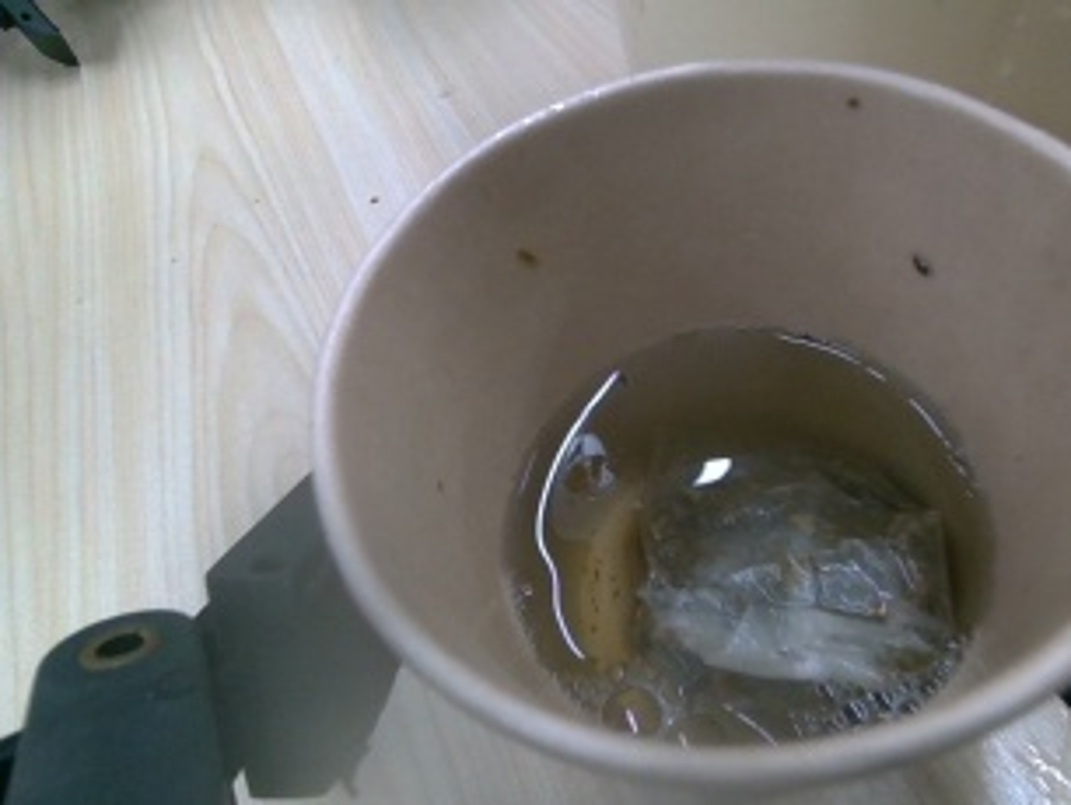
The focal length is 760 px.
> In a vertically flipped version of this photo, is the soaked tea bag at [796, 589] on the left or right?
right
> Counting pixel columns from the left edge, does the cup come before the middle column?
no
